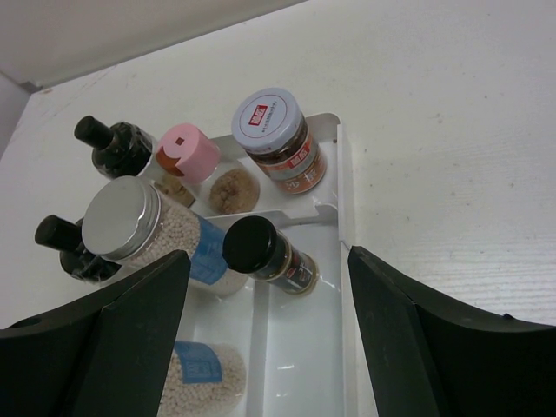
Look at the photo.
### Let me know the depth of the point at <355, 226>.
Around 0.322 m

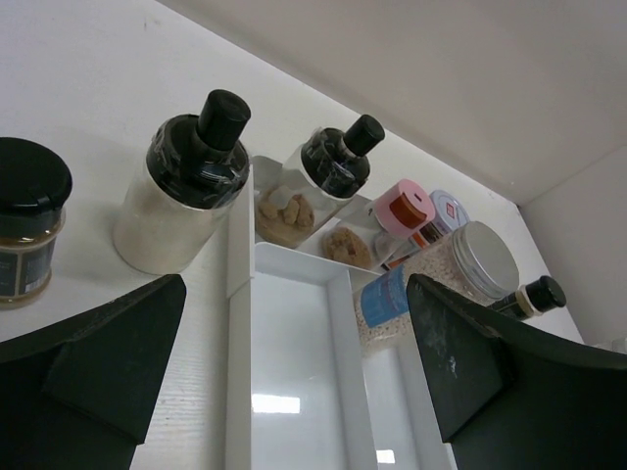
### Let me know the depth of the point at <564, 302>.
Around 0.437 m

